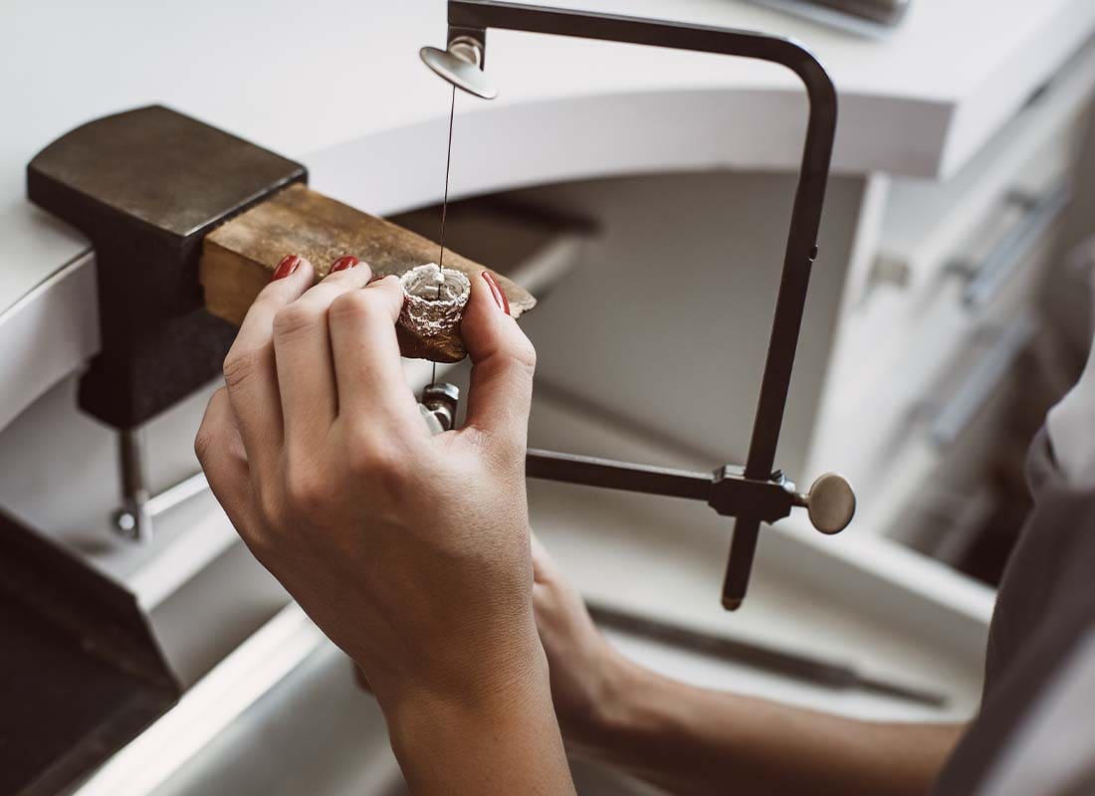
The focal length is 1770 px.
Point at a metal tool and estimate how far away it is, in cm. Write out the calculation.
Location: (757, 656)
Opposite edges: (589, 613), (944, 701)
Apparent size = sqrt((944 - 589)^2 + (701 - 613)^2) = 366 px
Physical size: about 15.0 cm
Distance = focal length * physical size / apparent size = 1770 * 15.0 / 366 = 72.5 cm
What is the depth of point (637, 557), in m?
0.791
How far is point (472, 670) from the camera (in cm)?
46.1
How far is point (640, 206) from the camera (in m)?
0.799
